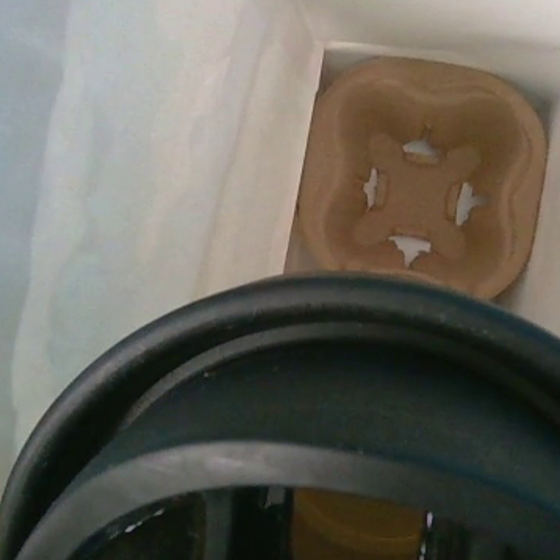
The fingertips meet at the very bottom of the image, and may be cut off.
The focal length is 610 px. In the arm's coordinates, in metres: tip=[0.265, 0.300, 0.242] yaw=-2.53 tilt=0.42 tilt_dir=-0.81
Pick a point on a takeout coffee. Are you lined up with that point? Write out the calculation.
Takeout coffee: at (363, 396)
Spot straight below the gripper: (343, 535)
Gap right in the picture ≈ 0.005 m
Gap up in the picture ≈ 0.027 m
Picture right, in the arm's axes = (cos(yaw), sin(yaw)) = (cos(-2.53), sin(-2.53)) = (-0.819, -0.574)
Picture up, in the arm's axes = (-sin(yaw), cos(yaw)) = (0.574, -0.819)
Move = gap right * picture right + gap up * picture up = 0.005 * (-0.819, -0.574) + 0.027 * (0.574, -0.819) = (0.011, -0.025) m
New position = tip + move = (0.265, 0.300) + (0.011, -0.025) = (0.276, 0.275) m
Distance to move = sqrt(0.011^2 + (-0.025)^2) = 0.027 m
Lined up (within 0.02 m)? 0.027 >= 0.02, so no
